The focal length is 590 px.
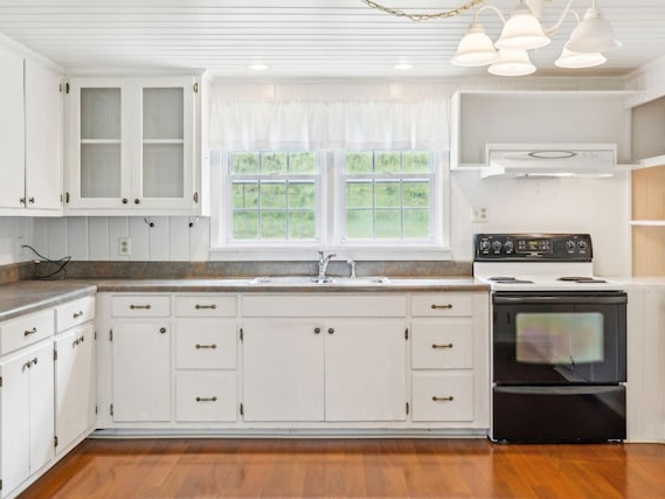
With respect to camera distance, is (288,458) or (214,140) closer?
(288,458)

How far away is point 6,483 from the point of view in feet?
8.09

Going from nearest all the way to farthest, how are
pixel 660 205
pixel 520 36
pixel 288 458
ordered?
pixel 520 36 < pixel 288 458 < pixel 660 205

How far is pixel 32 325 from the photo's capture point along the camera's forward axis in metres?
2.65

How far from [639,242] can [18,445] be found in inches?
145

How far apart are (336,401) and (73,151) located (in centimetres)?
218

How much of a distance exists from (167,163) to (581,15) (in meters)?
2.41

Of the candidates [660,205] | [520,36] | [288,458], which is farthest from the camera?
[660,205]

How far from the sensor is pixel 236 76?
12.5 ft

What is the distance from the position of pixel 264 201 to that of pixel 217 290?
0.87 metres

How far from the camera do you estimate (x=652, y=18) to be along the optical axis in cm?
271

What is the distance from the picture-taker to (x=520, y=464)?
2.99m

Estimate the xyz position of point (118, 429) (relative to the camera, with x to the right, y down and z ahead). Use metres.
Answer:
(-1.24, 1.04, 3.42)

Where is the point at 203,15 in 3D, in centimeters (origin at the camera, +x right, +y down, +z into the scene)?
(-60, -108, 273)

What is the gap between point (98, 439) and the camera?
11.2 feet

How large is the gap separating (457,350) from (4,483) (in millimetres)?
2273

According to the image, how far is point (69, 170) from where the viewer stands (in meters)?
3.60

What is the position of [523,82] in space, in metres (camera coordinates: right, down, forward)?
(1.24, -1.09, 3.78)

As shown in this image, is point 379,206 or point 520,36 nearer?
point 520,36

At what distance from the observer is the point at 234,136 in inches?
150

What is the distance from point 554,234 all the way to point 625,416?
1178 millimetres

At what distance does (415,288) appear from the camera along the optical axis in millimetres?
3287

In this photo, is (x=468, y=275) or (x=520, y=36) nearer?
(x=520, y=36)
